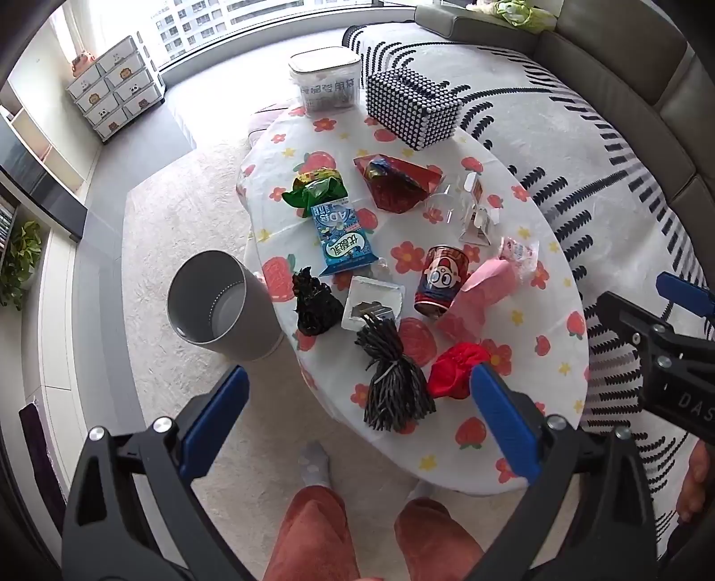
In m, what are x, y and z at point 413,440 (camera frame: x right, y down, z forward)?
(0.075, 0.209, 0.338)

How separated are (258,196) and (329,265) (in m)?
0.227

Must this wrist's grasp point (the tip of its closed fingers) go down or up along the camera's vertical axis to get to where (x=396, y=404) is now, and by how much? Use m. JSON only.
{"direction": "down", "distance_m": 0.108}

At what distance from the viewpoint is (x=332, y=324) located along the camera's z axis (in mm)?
377

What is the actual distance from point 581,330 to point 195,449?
55.8cm

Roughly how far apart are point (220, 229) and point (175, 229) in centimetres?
24.4

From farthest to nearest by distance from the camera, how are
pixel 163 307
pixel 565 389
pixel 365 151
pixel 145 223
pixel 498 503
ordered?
1. pixel 145 223
2. pixel 163 307
3. pixel 498 503
4. pixel 365 151
5. pixel 565 389

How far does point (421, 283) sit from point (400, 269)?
6.5cm

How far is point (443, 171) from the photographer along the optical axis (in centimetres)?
48.9

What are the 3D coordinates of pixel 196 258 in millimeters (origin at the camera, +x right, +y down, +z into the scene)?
(-391, -78, 573)

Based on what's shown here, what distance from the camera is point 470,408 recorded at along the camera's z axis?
35.0cm

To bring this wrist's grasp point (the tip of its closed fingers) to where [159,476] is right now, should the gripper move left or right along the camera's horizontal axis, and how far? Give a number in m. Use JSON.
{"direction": "left", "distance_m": 0.054}

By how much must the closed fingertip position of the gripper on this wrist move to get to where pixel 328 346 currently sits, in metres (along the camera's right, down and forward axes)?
(-0.044, 0.044, 0.254)

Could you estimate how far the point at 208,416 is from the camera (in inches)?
3.10

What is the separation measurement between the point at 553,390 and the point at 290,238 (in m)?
0.513

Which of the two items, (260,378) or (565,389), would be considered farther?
(260,378)

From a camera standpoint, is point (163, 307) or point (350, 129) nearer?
point (350, 129)

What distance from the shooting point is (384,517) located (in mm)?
603

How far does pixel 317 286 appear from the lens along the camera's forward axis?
0.367 meters

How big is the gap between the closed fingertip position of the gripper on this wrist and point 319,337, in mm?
267

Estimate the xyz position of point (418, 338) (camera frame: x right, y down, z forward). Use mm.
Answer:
(85, 68, 386)

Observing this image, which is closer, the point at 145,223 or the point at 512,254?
the point at 512,254

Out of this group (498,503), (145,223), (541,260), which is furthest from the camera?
(145,223)

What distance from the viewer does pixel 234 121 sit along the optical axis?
1177mm

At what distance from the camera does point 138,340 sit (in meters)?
0.779

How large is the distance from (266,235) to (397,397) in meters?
0.333

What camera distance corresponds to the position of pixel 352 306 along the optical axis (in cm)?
37.3
